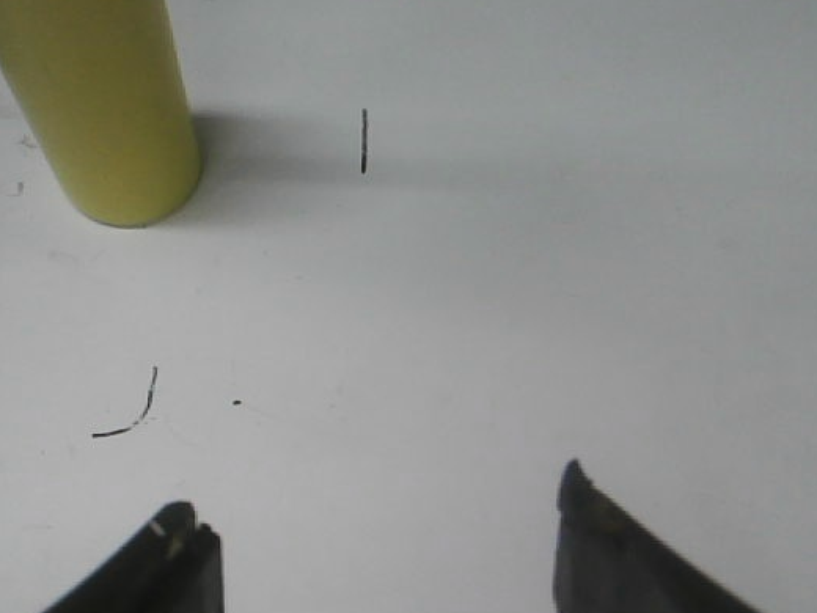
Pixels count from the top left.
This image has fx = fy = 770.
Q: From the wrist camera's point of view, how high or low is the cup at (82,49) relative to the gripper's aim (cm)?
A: Around 7.1 cm up, I think.
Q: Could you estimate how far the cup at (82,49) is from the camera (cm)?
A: The depth is 25.1 cm.
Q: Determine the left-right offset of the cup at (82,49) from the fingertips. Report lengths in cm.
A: It comes to 9.6 cm to the left.
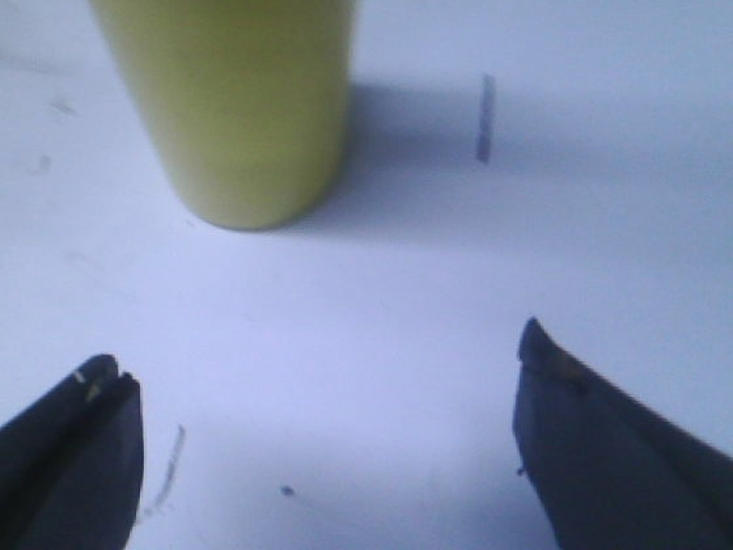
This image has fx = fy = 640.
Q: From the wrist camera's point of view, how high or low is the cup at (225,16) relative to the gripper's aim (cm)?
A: Around 6.4 cm up, I think.
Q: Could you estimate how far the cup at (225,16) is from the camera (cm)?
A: The depth is 12.6 cm.
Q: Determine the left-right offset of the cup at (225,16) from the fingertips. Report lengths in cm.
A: It comes to 2.0 cm to the left.
